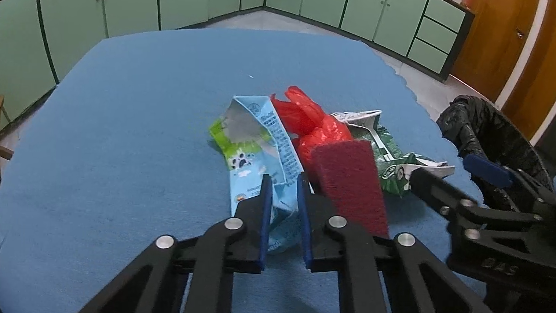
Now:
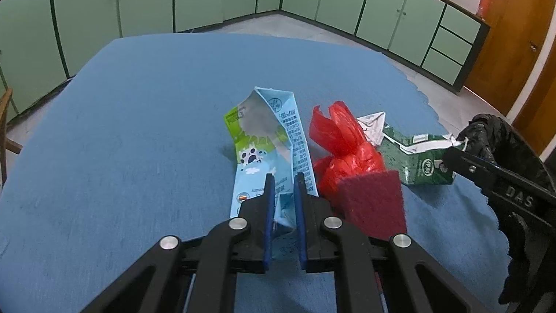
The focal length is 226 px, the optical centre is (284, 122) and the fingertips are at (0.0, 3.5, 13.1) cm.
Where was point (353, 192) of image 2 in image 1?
[324, 160]
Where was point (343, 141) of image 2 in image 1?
[308, 119]
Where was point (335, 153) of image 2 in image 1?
[302, 132]
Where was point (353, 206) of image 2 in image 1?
[325, 173]
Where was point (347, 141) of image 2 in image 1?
[311, 117]
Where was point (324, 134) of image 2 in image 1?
[287, 118]
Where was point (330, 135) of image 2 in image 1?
[294, 116]
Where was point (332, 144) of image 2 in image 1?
[297, 124]
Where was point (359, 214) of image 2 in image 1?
[331, 180]
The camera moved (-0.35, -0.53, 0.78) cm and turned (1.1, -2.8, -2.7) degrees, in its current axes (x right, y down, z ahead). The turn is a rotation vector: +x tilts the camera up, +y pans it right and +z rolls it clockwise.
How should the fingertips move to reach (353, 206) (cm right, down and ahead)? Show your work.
Same point in image 1: (325, 173)
Lens distortion: too large to triangulate
Estimated depth: about 12.9 cm
Right of the camera: about 4.3 cm
Down from the camera: about 5.3 cm
From the fingertips = (right, down, depth) - fingertips = (4.3, 5.3, 12.9) - (0.0, 3.5, 13.1) = (4.3, 1.8, -0.2) cm
Between the fingers? maybe
